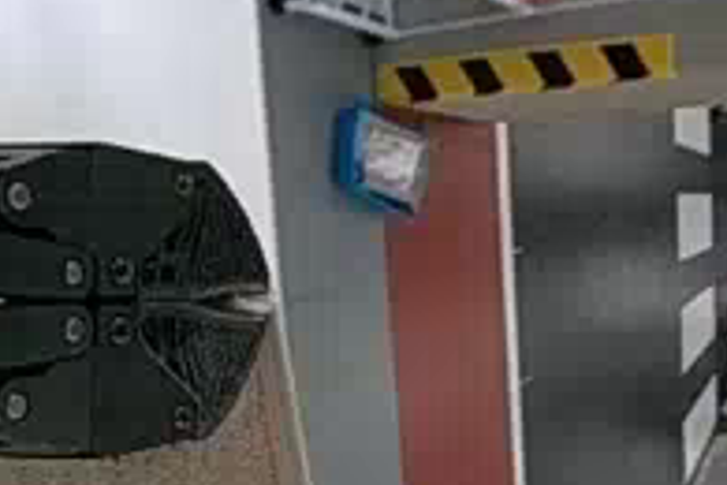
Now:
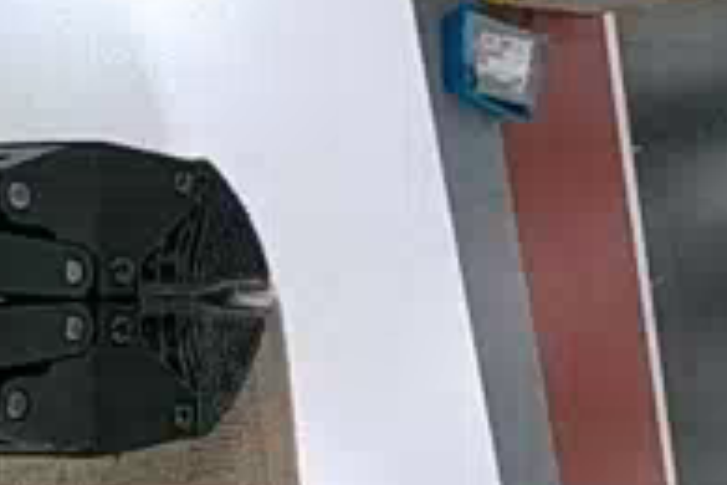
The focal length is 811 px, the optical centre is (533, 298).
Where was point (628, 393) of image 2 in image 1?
out of view
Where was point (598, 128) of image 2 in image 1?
[481, 229]
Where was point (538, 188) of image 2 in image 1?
[416, 282]
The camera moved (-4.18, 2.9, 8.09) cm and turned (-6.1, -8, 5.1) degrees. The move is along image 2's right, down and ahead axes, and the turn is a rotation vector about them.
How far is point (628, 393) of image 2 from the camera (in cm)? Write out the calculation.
Match in image 1: out of view, so can't triangulate
Depth by eye ≈ 291.5 cm
